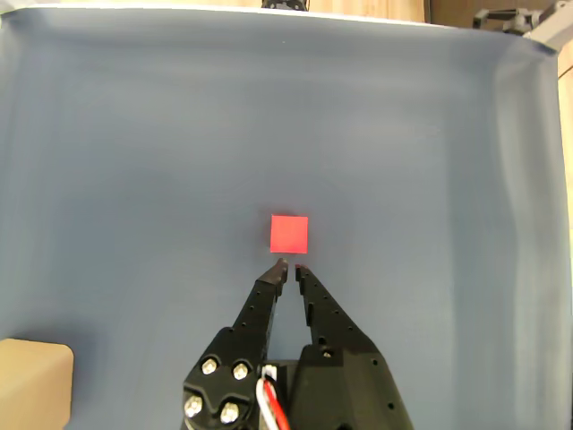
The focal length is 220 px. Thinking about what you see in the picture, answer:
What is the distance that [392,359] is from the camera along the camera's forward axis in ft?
0.628

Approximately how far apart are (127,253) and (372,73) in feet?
0.892

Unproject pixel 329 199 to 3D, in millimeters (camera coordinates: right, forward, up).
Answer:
(46, 203, 14)

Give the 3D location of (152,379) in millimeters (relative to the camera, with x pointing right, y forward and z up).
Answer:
(-101, 174, -131)

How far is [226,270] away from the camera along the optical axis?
0.627ft

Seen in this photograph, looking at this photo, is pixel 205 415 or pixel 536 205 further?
pixel 536 205

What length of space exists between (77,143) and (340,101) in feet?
0.794

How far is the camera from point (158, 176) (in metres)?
0.198

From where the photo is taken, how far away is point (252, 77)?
0.662ft

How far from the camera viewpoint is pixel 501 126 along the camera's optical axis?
21.1 centimetres

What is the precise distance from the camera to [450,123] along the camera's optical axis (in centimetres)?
20.8

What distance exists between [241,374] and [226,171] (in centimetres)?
16.1

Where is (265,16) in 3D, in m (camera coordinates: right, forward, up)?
(-0.013, 0.191, 0.173)

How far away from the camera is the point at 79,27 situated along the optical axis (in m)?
0.189

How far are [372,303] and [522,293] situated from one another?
14.4cm

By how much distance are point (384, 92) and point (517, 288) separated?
22.2 centimetres

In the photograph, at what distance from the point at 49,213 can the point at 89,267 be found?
0.197 feet

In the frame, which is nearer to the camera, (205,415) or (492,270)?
(205,415)

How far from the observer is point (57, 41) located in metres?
0.190

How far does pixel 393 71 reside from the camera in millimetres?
205
